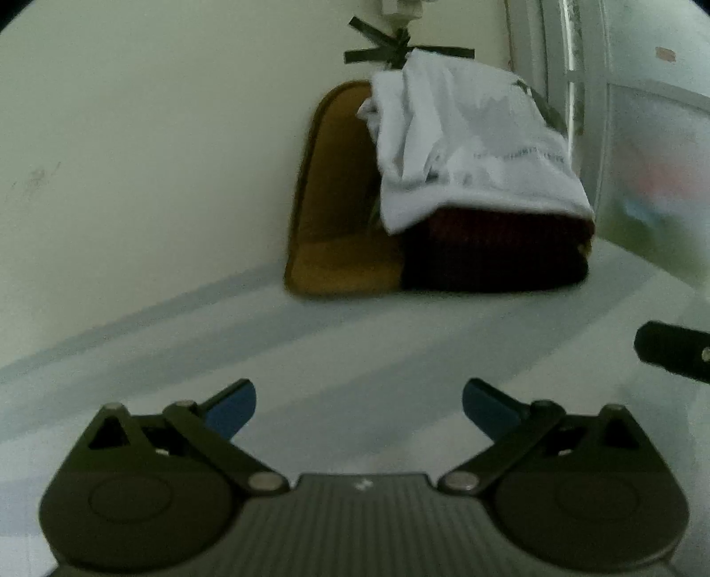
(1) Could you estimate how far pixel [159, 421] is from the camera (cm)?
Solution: Roughly 7.9 centimetres
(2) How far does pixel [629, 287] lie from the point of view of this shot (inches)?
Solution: Roughly 10.9 inches
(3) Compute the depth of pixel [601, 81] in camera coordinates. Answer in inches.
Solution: Roughly 12.7 inches
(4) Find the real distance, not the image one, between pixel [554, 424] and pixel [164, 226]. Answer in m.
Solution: Roughly 0.415 metres
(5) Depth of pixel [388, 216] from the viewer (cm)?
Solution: Roughly 27.3 centimetres
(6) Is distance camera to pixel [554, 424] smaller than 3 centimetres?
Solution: No
